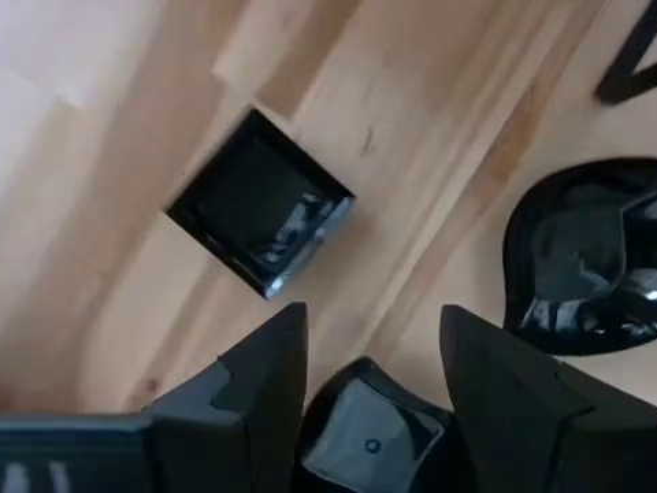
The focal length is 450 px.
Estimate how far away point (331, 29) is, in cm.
21.1
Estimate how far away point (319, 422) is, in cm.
19.8
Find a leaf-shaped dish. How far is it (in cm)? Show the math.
Location: (605, 247)
Edge pixels: (605, 159), (605, 352)
Apparent size = 352 - 159 = 193 px
Actual size: about 9.1 cm
Distance from the camera = focal length * actual size / apparent size = 450 * 9.1 / 193 = 21.2 cm
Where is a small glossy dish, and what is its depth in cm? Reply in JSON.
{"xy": [366, 437], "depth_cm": 19.5}
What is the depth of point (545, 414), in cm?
6.3
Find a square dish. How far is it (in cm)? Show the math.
Location: (259, 201)
Edge pixels: (210, 160), (314, 250)
Apparent size = sqrt((314 - 210)^2 + (250 - 160)^2) = 138 px
Actual size: about 6.3 cm
Distance from the camera = focal length * actual size / apparent size = 450 * 6.3 / 138 = 20.5 cm
